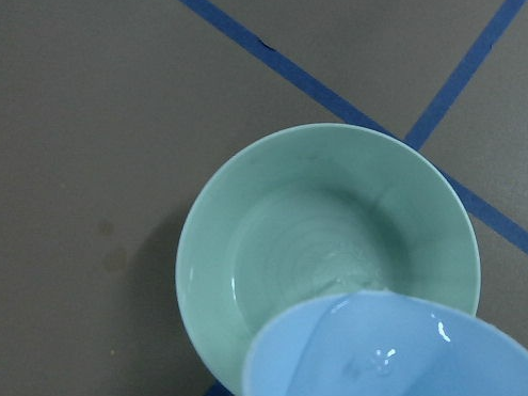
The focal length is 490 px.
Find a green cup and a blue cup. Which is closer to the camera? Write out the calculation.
Green cup: at (323, 209), depth ≈ 24.0 cm
Blue cup: at (401, 378), depth ≈ 15.5 cm
Depths: 15.5 < 24.0
Answer: blue cup
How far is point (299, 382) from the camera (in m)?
0.152
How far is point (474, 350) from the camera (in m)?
0.155
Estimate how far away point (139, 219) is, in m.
0.238
